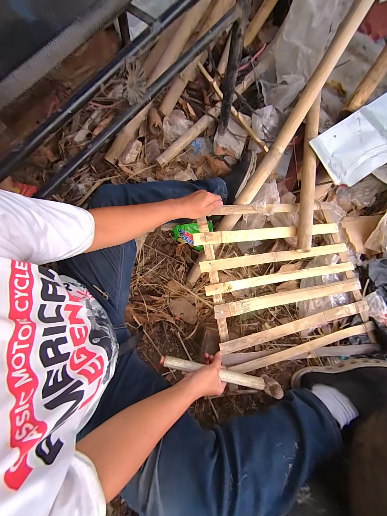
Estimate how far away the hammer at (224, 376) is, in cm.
45.2
